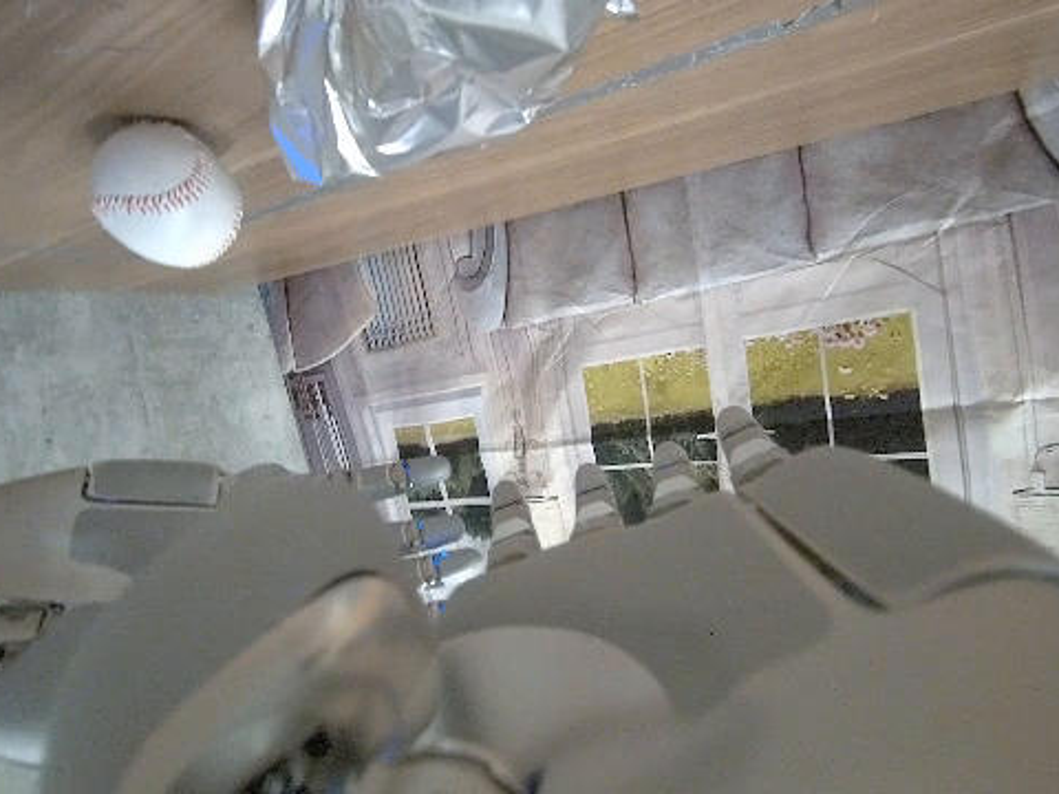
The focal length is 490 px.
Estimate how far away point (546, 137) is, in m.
0.38
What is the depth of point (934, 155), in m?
0.45
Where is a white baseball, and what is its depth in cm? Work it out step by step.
Location: (166, 192)
Endpoints: (116, 242), (210, 149)
Size in the image = √((210 − 116)² + (242 − 149)²) = 132 px
True size ≈ 7.0 cm
Depth = focal length × true size / size in the image = 490 × 7.0 / 132 = 26.0 cm
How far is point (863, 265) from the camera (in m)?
0.48
